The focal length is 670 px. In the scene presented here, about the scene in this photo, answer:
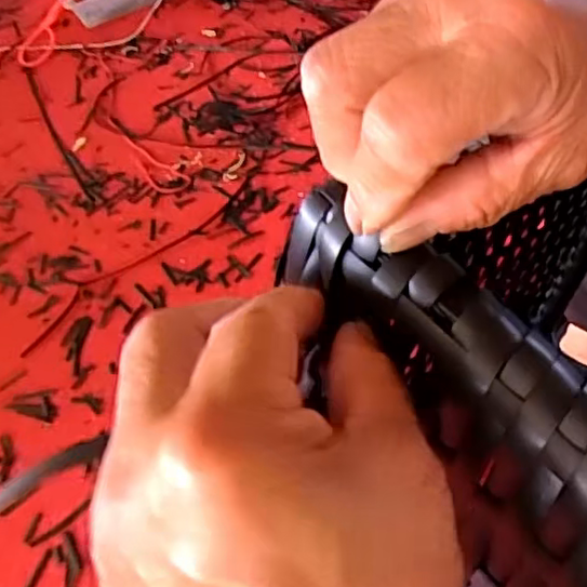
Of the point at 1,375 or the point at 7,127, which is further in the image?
the point at 7,127

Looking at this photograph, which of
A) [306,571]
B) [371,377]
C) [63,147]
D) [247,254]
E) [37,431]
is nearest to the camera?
[306,571]

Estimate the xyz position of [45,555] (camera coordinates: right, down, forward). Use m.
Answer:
(-0.273, 0.297, 0.937)

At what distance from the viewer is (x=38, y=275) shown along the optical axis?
1270mm

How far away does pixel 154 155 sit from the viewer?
140.9 cm

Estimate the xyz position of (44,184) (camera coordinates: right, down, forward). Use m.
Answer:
(-0.468, -0.227, 1.445)

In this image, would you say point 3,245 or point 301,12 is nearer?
point 3,245

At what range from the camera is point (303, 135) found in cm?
133.2

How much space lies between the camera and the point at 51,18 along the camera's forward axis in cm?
190.1

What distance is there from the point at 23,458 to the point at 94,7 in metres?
1.28

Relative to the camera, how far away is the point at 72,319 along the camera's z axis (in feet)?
3.88

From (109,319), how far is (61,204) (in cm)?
35.1

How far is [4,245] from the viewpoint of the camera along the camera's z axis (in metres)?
1.35

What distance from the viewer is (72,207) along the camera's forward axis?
137.1 centimetres

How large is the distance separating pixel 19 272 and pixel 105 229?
0.15m

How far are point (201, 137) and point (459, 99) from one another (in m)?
1.32

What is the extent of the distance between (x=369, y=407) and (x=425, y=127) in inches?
2.58

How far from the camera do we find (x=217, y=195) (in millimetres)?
1277

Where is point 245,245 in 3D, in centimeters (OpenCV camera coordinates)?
(-7.0, -8.7, 118.0)

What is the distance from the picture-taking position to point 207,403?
0.14 m

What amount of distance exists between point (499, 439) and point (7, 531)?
2.997ft

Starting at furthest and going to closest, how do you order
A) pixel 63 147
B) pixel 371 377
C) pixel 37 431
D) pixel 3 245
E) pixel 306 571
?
pixel 63 147 → pixel 3 245 → pixel 37 431 → pixel 371 377 → pixel 306 571

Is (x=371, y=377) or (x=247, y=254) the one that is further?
(x=247, y=254)
